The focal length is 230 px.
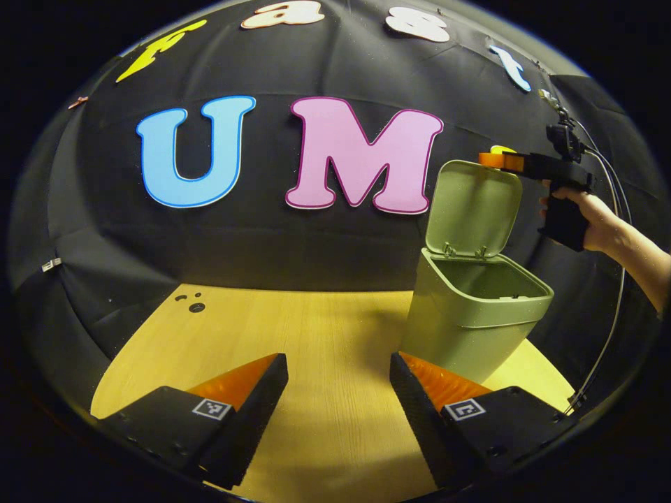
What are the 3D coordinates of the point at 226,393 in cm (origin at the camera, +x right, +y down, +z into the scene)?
(-5.6, 8.2, 8.2)

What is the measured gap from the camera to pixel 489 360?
0.872ft

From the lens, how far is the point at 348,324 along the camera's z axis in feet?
1.84

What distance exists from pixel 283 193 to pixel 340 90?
1.006 feet

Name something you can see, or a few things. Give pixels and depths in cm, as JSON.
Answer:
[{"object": "garbage bin", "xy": [474, 314], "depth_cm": 22.6}, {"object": "table", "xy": [321, 349], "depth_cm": 46.7}]

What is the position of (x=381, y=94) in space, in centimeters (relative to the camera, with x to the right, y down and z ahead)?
(10.4, -40.7, 38.3)

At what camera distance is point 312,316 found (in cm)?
58.9

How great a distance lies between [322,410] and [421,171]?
60.7cm

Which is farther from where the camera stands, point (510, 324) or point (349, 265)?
point (349, 265)

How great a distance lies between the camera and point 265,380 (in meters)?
0.10

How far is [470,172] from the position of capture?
0.33 m

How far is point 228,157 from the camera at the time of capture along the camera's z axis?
1.368 ft

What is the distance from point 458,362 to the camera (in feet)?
0.87

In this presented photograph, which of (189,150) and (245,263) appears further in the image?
(245,263)

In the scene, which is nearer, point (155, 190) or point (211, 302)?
point (155, 190)

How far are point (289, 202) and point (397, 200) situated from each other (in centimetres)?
25.6

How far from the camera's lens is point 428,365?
12.0cm

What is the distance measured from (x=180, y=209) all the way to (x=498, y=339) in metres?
0.73
